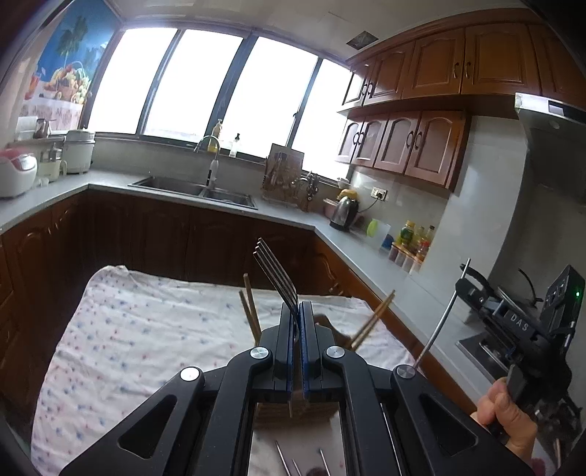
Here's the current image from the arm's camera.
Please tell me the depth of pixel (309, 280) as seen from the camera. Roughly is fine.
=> 134 cm
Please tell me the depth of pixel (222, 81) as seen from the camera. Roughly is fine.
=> 142 cm
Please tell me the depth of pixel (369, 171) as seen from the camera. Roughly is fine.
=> 191 cm
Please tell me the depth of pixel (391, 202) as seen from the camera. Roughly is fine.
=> 162 cm
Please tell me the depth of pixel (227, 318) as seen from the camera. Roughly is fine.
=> 47 cm
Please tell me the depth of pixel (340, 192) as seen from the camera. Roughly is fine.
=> 201 cm
